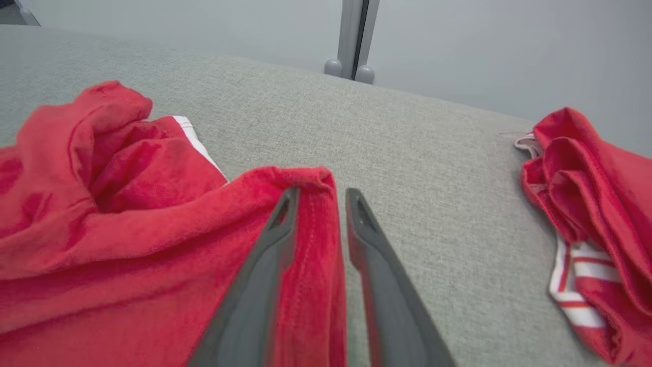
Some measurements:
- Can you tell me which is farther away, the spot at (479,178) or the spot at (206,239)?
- The spot at (479,178) is the farther one.
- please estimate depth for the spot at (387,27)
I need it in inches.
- 18.2 inches.
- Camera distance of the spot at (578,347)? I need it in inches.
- The depth is 4.5 inches.
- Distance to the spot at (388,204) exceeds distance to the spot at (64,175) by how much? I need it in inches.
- Looks like 2.4 inches.
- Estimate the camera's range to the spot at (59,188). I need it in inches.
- Approximately 3.7 inches.
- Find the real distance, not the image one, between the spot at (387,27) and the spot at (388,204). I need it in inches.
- I'd say 17.1 inches.
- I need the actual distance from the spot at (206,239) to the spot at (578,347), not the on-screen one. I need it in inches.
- Just about 7.7 inches.
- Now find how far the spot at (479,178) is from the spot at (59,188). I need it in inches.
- About 9.4 inches, straight-line.
